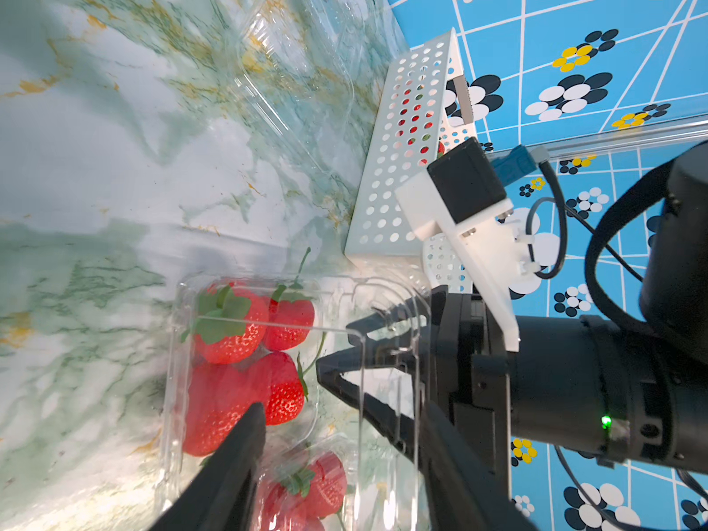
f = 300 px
**How should I move — left/right, up/down — so the gripper aims at the white perforated basket seen at (413, 124)? Answer in a sentence.**
Shift 8.1 centimeters right and 5.6 centimeters up.

**Check which is nearer my gripper tips — the red strawberry seen at (324, 500) or the three-berry container seen at (256, 327). Answer in a sentence.**
It's the three-berry container that's closer.

**After going 10 centimeters forward, am I still short of the white perforated basket seen at (413, 124)?**
Yep

